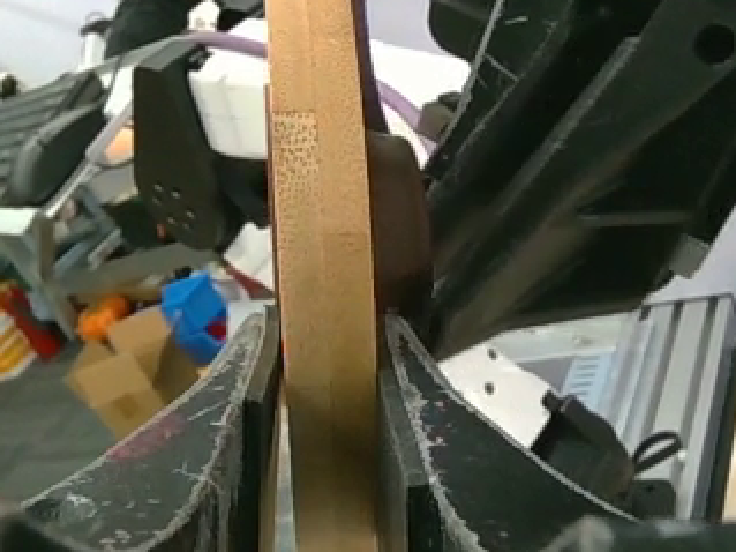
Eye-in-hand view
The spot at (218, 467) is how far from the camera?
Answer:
8.7 centimeters
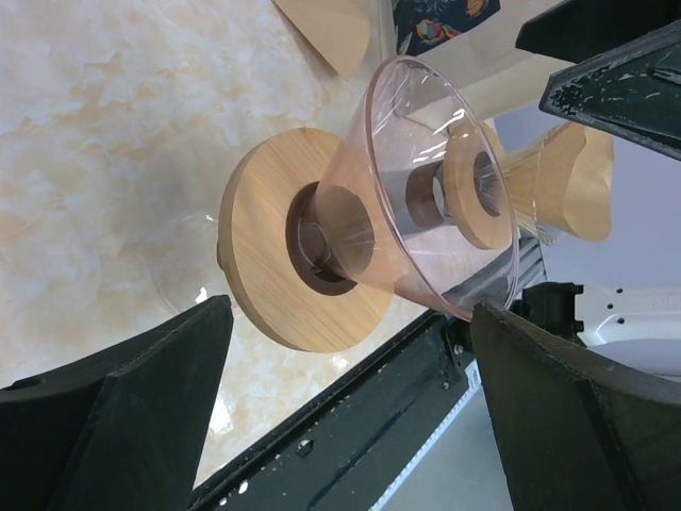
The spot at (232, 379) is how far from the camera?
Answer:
33.1 centimeters
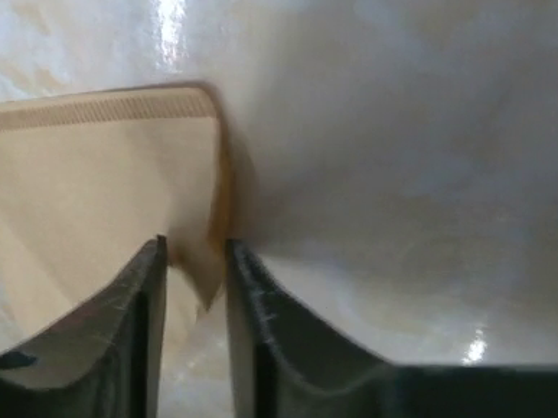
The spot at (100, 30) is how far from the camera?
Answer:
12.8 centimeters
